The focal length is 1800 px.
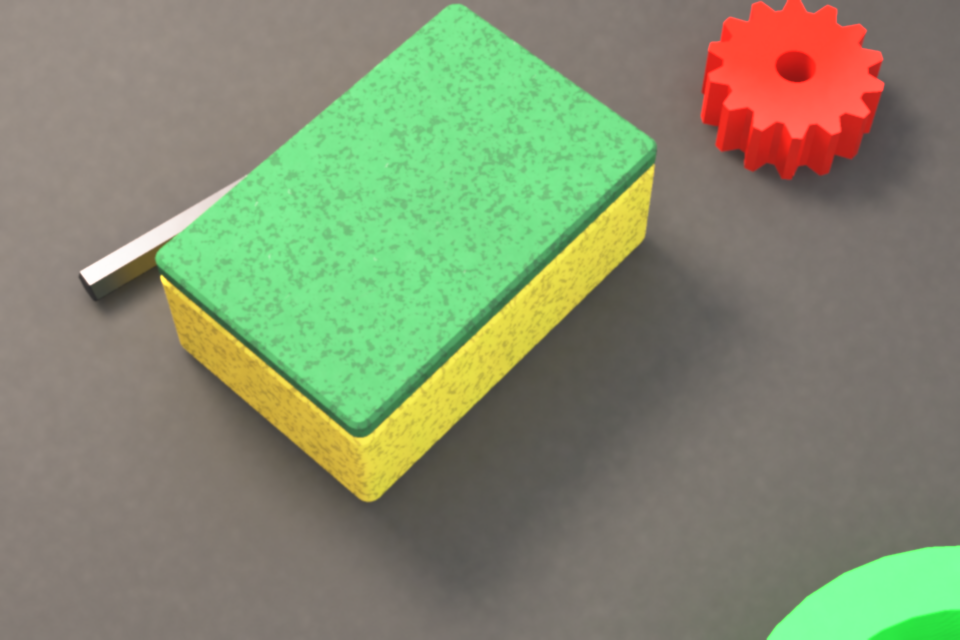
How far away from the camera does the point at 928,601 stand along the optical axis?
343 millimetres

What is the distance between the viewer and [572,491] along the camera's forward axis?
0.381 metres

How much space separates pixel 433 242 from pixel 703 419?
0.072 m

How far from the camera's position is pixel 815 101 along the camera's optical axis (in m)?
0.412

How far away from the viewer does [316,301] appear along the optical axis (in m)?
0.362

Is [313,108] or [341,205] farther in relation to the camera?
[313,108]

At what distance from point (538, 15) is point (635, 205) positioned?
3.03 inches

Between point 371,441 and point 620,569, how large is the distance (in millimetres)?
60

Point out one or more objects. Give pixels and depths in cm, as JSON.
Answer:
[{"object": "gear", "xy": [791, 88], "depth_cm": 41.4}]

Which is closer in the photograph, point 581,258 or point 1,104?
point 581,258

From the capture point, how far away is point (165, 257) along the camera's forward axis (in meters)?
0.367

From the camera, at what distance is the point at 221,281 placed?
1.196 ft

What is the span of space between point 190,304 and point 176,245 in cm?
1.3

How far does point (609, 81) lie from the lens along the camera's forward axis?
0.436m

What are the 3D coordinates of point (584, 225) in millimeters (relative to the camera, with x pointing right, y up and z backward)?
(22, 20, -374)

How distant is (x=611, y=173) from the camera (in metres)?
0.378

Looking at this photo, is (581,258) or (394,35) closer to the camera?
(581,258)

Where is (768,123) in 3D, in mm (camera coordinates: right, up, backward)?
(66, 45, -409)
